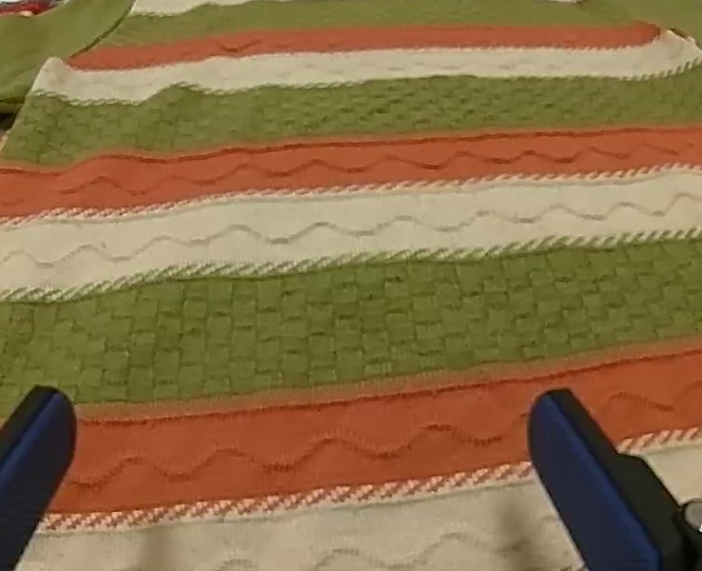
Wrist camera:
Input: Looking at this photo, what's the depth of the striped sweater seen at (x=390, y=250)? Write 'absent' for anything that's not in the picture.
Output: 7.7 inches.
